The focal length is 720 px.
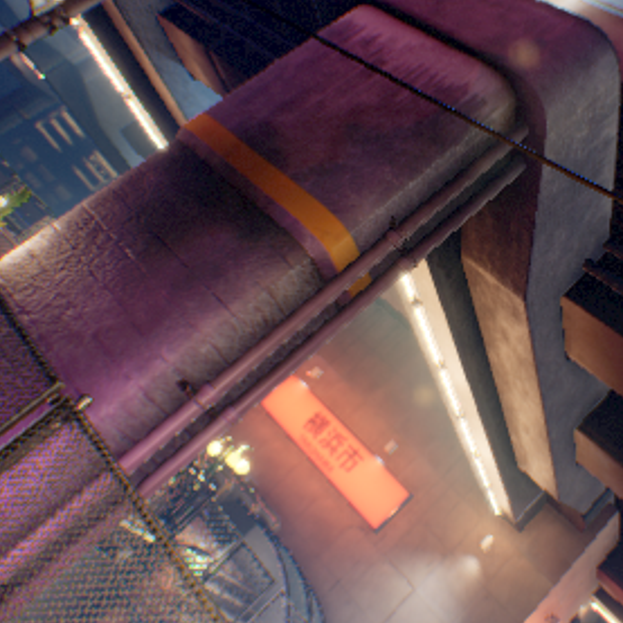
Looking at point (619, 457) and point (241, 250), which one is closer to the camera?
point (241, 250)

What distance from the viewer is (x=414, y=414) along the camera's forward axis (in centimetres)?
2556

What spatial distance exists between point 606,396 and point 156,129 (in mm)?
16129

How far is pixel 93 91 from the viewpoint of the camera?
4388 centimetres

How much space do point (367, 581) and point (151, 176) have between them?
1734cm

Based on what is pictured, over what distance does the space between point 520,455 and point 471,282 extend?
7624 mm

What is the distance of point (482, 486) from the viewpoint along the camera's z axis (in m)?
21.8

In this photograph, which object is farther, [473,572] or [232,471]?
[232,471]

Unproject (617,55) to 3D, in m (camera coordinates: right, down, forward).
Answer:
(4.21, -3.57, 9.08)

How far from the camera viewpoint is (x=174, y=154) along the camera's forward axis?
9649mm

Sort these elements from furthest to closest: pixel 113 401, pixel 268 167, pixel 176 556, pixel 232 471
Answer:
pixel 232 471 > pixel 268 167 > pixel 113 401 > pixel 176 556

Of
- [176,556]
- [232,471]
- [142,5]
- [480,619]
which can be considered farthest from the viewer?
[232,471]

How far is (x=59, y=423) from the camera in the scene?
230 inches

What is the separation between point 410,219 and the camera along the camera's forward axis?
8355 mm

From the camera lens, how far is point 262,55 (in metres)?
16.9

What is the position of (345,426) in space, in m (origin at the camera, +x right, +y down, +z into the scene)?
(1.38, 3.92, 26.09)

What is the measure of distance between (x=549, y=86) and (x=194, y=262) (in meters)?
4.66

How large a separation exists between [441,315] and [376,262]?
4395 mm

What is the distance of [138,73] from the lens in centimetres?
2206

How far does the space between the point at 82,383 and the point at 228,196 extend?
2587 mm

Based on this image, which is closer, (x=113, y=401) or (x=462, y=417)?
(x=113, y=401)

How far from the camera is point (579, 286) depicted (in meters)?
11.3

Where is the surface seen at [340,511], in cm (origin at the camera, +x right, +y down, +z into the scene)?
(117, 647, 2469)
